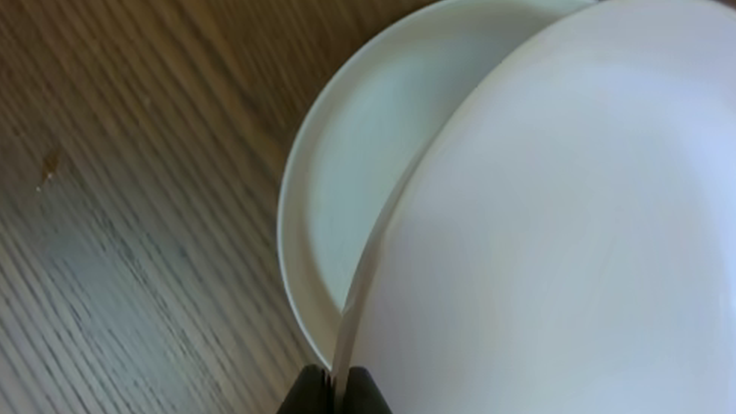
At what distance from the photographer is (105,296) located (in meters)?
0.210

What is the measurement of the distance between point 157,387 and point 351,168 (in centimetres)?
13.4

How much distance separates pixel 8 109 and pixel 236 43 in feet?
0.326

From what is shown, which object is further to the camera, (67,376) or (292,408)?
(67,376)

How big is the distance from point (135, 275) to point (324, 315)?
0.280 feet

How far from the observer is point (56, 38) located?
192 mm

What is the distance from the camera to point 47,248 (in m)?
0.204

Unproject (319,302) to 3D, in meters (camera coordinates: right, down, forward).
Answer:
(-0.021, 0.041, 0.210)

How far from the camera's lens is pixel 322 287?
0.210 m

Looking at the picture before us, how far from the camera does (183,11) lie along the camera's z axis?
0.196 m

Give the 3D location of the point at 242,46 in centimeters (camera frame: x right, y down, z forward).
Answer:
(-5.2, -6.6, 20.1)

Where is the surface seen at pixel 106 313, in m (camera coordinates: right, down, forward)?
(-0.117, 0.048, 0.211)

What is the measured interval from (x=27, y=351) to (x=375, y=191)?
0.566ft

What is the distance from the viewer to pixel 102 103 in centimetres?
19.8

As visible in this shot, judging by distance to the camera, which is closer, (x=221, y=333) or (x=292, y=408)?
(x=292, y=408)

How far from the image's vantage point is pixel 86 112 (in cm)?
19.8

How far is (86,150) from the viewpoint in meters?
0.200

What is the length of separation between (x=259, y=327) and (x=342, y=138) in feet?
0.304

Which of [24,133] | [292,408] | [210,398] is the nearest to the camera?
[292,408]

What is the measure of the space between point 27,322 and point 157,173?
0.091 meters

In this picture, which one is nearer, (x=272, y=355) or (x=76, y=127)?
(x=76, y=127)

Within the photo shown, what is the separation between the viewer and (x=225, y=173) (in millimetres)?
207

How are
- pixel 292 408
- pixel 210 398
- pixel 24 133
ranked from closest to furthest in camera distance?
pixel 292 408
pixel 24 133
pixel 210 398
